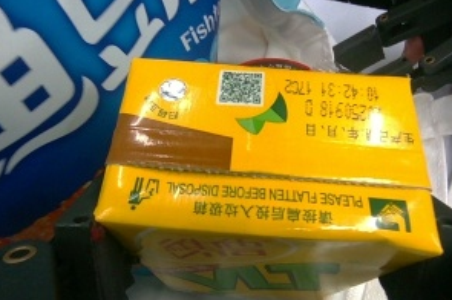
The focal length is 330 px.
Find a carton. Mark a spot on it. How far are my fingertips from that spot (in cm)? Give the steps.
Where the fingertips would meet: pixel (245, 180), depth ≈ 11.2 cm
Carton: pixel (267, 201), depth ≈ 6.4 cm
Forward = object depth - fingertip depth = 6.4 - 11.2 = -4.8 cm
Right of the fingertips ≈ 0.0 cm
Down from the fingertips ≈ 0.3 cm
Total distance = √(forward² + right² + down²) = √((-4.8)² + 0.0² + 0.3²) = 4.8 cm
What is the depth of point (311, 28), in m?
0.18
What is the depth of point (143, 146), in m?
0.07
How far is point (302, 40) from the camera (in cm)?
18.9
